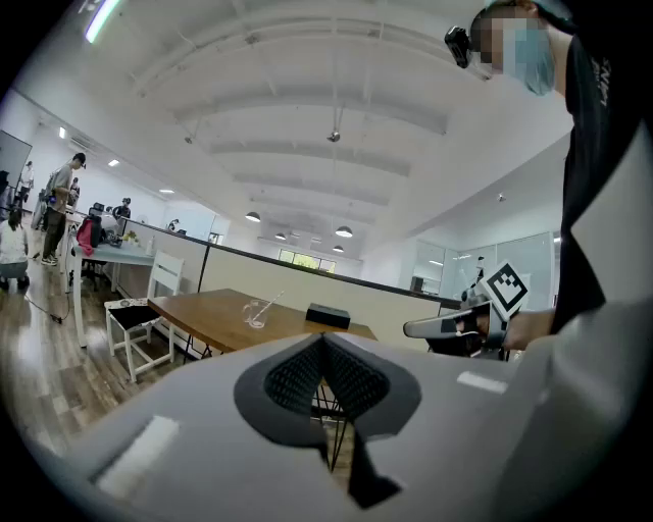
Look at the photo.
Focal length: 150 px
Camera-to-cup at (256, 315) range? Use a full sentence.
Along the camera's viewing axis, the cup at (256, 315) is 2 ft out.
Estimate the camera's range to the surface at (349, 221). Use a full sentence.
The surface at (349, 221) is at a depth of 19 ft.
From where this photo was taken, how far away is the surface at (404, 225)? Use a full sentence.
The distance between the lens and the surface at (404, 225) is 11 ft.
Camera-to-surface at (312, 134) range? Use a full sentence.
Measured from the camera, the surface at (312, 134) is 9 ft away.
what is distance of the surface at (445, 300) to the camera
Use a full sentence.
In camera coordinates, the surface at (445, 300) has a depth of 3 ft.
